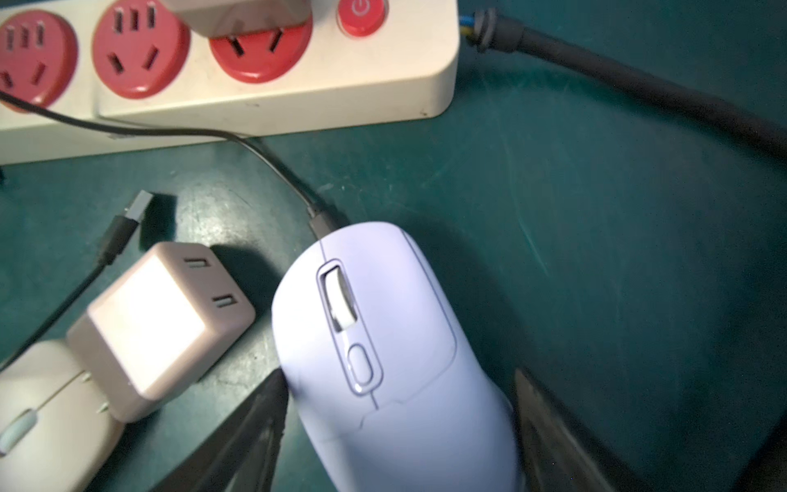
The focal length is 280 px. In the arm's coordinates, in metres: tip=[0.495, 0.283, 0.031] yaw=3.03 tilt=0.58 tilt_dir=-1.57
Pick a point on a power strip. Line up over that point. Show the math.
Power strip: pixel (272, 107)
Spot straight below the gripper: (394, 392)
Offset right in the picture ≈ -0.046 m
Offset up in the picture ≈ 0.095 m
Picture right, in the arm's axes = (cos(yaw), sin(yaw)) = (cos(3.03), sin(3.03)) = (-0.994, 0.111)
Picture up, in the arm's axes = (-sin(yaw), cos(yaw)) = (-0.111, -0.994)
Move = offset right * picture right + offset up * picture up = -0.046 * (-0.994, 0.111) + 0.095 * (-0.111, -0.994) = (0.035, -0.100) m
New position = tip + move = (0.495, 0.283) + (0.035, -0.100) = (0.530, 0.183) m
Length of the move = sqrt(0.035^2 + (-0.100)^2) = 0.106 m
Lined up to begin with (within 0.02 m)? 0.106 >= 0.02, so no
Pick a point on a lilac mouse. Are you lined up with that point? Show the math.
Lilac mouse: pixel (383, 341)
Spot straight below the gripper: (394, 392)
Offset right in the picture ≈ -0.002 m
Offset up in the picture ≈ 0.020 m
Picture right, in the arm's axes = (cos(yaw), sin(yaw)) = (cos(3.03), sin(3.03)) = (-0.994, 0.111)
Picture up, in the arm's axes = (-sin(yaw), cos(yaw)) = (-0.111, -0.994)
Move = offset right * picture right + offset up * picture up = -0.002 * (-0.994, 0.111) + 0.020 * (-0.111, -0.994) = (0.000, -0.020) m
New position = tip + move = (0.495, 0.283) + (0.000, -0.020) = (0.495, 0.263) m
Length of the move = sqrt(0.000^2 + (-0.020)^2) = 0.02000 m
Lined up (within 0.02 m)? 0.02000 >= 0.02, so no
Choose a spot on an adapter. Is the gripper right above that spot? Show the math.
Adapter: pixel (238, 17)
Spot straight below the gripper: (394, 392)
Offset right in the picture ≈ -0.049 m
Offset up in the picture ≈ 0.113 m
Picture right, in the arm's axes = (cos(yaw), sin(yaw)) = (cos(3.03), sin(3.03)) = (-0.994, 0.111)
Picture up, in the arm's axes = (-sin(yaw), cos(yaw)) = (-0.111, -0.994)
Move = offset right * picture right + offset up * picture up = -0.049 * (-0.994, 0.111) + 0.113 * (-0.111, -0.994) = (0.036, -0.118) m
New position = tip + move = (0.495, 0.283) + (0.036, -0.118) = (0.531, 0.165) m
Length of the move = sqrt(0.036^2 + (-0.118)^2) = 0.123 m
Lined up (within 0.02 m)? 0.123 >= 0.02, so no
